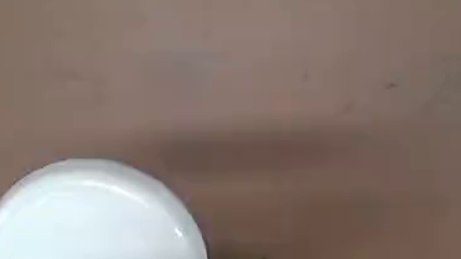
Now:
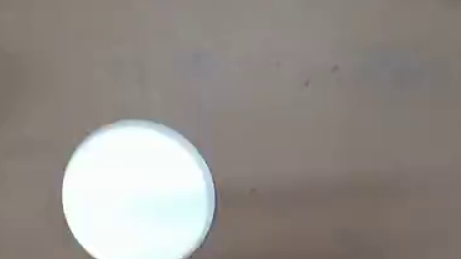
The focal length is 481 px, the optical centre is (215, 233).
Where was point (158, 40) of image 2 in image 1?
[115, 39]
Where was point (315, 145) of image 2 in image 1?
[353, 194]
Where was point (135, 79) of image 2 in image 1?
[83, 101]
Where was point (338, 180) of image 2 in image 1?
[386, 242]
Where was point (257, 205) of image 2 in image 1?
out of view
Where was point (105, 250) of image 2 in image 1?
out of view
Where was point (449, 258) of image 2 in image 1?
out of view
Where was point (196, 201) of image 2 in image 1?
out of view
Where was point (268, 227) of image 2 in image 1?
out of view
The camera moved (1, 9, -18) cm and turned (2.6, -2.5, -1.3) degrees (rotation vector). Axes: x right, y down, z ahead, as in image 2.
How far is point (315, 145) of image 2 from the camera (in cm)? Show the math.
Same point in image 1: (353, 194)
Lens distortion: small
Corrected for the turn = (353, 194) rotated by (-2.6, 2.5, 1.3) degrees = (376, 219)
Shift in y = 219 - 145 = 74 px
Pixels from centre = 219 - 233 = -14 px
Depth = (focal length × move down - pixels from centre × move ahead) / shift = (481 × 9 - (-14) × (-18)) / 74 = (4329 - 252) / 74 = 4077 / 74 = 55.1 cm
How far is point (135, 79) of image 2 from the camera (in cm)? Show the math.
Same point in image 1: (83, 101)
Lens distortion: small
Corrected for the turn = (83, 101) rotated by (-2.6, 2.5, 1.3) degrees = (109, 123)
Shift in y = 123 - 79 = 44 px
Pixels from centre = 123 - 233 = -110 px
Depth = (focal length × move down - pixels from centre × move ahead) / shift = (481 × 9 - (-110) × (-18)) / 44 = (4329 - 1980) / 44 = 2349 / 44 = 53.4 cm
